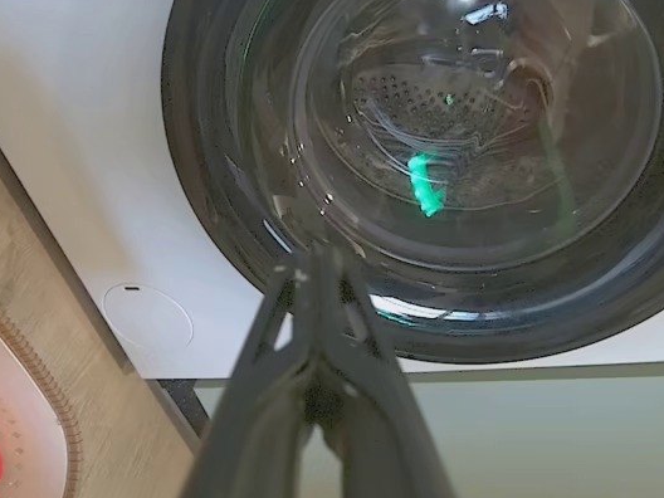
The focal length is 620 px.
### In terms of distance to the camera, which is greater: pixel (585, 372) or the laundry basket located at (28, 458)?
Pixel (585, 372).

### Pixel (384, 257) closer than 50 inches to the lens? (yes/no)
Yes.

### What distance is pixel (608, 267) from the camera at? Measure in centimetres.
Around 54.7 centimetres.

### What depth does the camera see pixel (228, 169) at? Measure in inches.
Around 20.8 inches.

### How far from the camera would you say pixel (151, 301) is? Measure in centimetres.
Around 70.7 centimetres.

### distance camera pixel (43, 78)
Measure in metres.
Around 0.539 metres.

